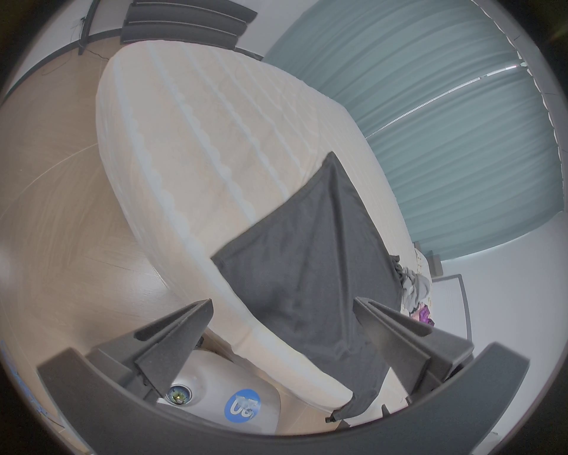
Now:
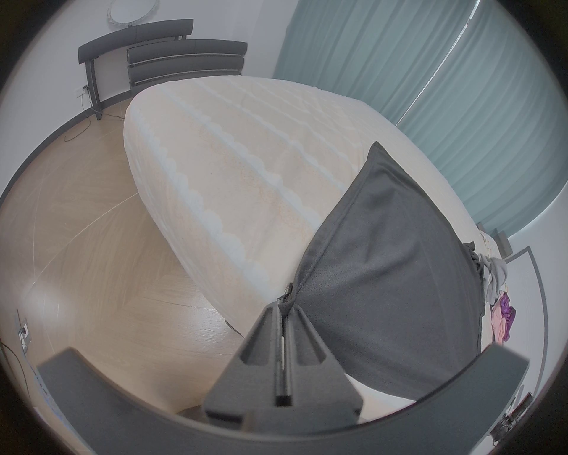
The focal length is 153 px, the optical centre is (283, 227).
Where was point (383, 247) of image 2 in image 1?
[302, 244]
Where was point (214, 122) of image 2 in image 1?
[187, 103]
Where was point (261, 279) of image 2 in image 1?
[198, 251]
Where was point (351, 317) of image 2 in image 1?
[262, 291]
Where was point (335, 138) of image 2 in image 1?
[295, 141]
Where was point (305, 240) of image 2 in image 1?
[237, 227]
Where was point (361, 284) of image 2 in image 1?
[275, 268]
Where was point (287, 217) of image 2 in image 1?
[227, 206]
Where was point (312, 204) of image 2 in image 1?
[251, 199]
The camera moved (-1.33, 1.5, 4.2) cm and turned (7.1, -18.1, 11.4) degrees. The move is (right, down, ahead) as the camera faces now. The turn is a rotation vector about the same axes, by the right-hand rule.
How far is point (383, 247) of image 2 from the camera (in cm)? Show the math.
Match in image 1: (302, 244)
Lens distortion: too large to triangulate
Estimated depth ≈ 15.2 cm
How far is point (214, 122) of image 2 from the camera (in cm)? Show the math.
Match in image 1: (187, 103)
Lens distortion: too large to triangulate
Estimated depth ≈ 17.7 cm
